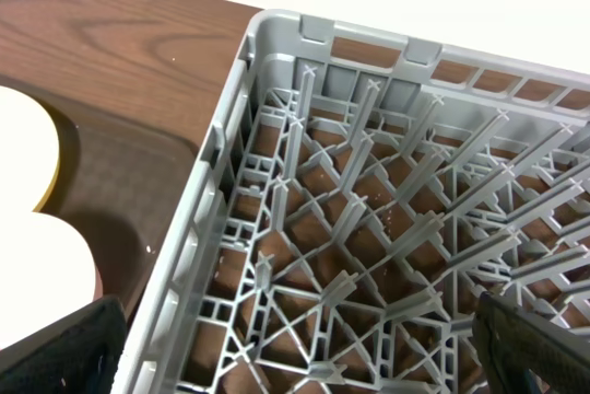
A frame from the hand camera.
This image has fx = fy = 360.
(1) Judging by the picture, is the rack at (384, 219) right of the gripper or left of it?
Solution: right
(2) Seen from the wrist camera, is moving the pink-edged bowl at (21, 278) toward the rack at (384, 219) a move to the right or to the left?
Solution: right
